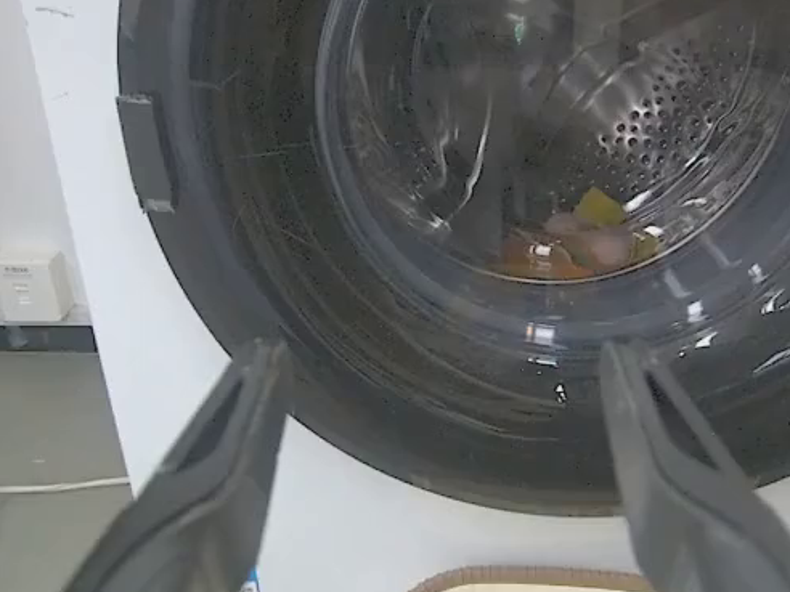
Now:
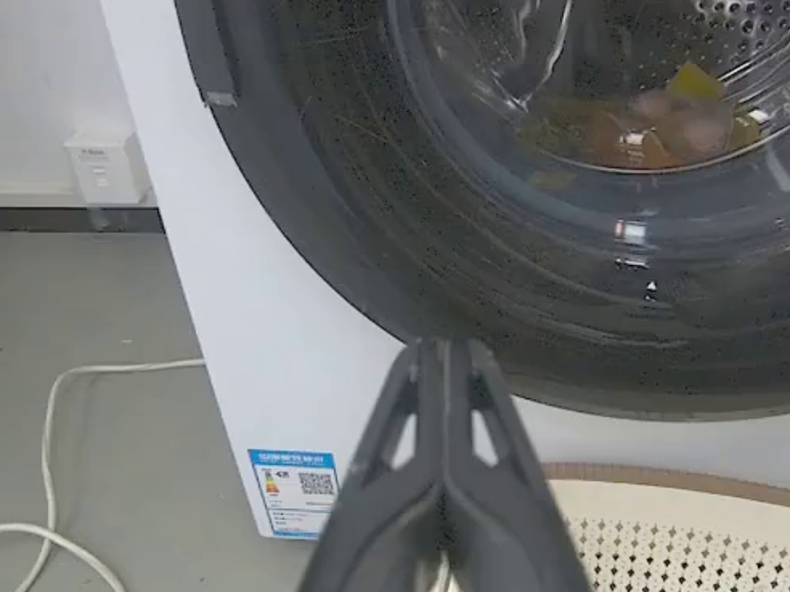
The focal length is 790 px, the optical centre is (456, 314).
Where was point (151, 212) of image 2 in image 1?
[75, 329]
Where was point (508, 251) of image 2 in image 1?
[430, 353]
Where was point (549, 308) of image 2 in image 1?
[470, 408]
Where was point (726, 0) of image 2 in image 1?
[625, 135]
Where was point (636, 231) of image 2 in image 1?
[545, 333]
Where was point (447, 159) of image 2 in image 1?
[372, 268]
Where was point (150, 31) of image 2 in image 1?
[92, 145]
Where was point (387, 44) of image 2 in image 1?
[318, 162]
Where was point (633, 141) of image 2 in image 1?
[541, 253]
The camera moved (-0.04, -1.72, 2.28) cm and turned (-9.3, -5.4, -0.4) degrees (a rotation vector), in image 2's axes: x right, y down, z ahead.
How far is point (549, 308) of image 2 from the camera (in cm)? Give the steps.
Same point in image 1: (470, 408)
Lens distortion: small
With the camera's turn undone = (470, 408) rotated by (9.3, 5.4, 0.4) degrees = (544, 280)
Parallax in y = 280 - 308 = -28 px
Pixels from centre = 280 - 314 = -34 px
Depth = (focal length * move down - pixels from centre * move ahead) / parallax = (790 * (-1.72) - (-34) * 2.28) / (-28) = (-1358.8 - (-77.52)) / (-28) = -1281.28 / (-28) = 45.8 cm
